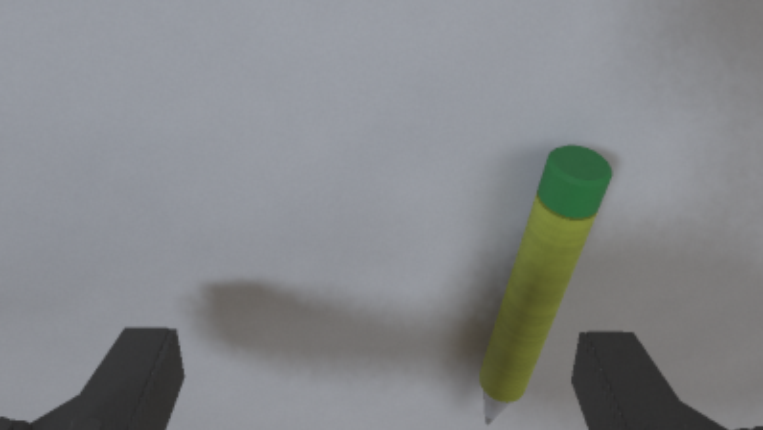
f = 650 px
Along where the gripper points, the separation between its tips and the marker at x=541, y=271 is 1 inch.
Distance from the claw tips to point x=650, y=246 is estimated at 4 inches.
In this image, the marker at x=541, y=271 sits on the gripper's right.
